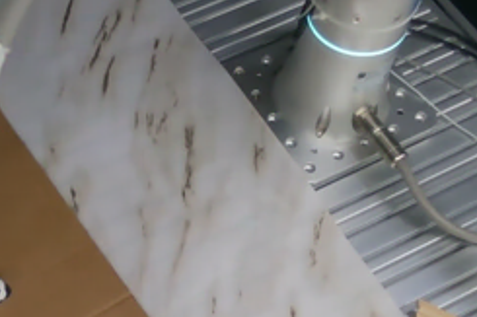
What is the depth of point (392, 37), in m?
1.06
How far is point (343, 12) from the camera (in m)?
1.03
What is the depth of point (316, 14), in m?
1.07
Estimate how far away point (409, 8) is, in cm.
103.1
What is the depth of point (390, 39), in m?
1.06
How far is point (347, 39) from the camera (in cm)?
106.0
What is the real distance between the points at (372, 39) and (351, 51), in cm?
3.0
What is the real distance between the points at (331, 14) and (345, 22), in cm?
1.9
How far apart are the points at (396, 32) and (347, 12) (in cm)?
7.2
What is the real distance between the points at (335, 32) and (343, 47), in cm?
2.3
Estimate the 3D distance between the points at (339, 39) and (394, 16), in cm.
6.8
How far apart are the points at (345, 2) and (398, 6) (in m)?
0.06
